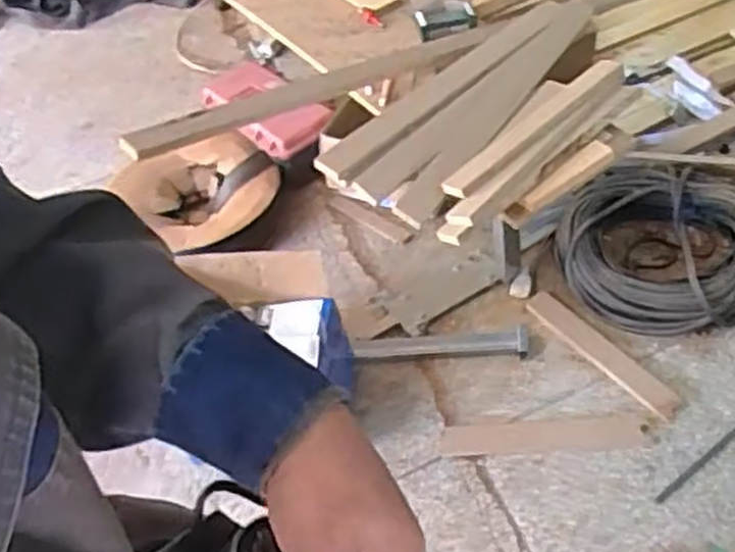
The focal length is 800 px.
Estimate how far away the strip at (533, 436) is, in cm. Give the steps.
Opposite edges: (440, 441), (648, 431)
True size ≈ 40.0 cm
Size in pixels = √((648 − 440)² + (441 − 431)²) = 208 px
Depth = focal length × true size ÷ size in pixels = 800 × 40.0 ÷ 208 = 153.8 cm
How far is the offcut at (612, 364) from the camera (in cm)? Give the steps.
Opposite edges: (531, 296), (675, 412)
True size ≈ 38.1 cm
Size in pixels = √((675 − 531)² + (412 − 296)²) = 185 px
Depth = focal length × true size ÷ size in pixels = 800 × 38.1 ÷ 185 = 164.8 cm
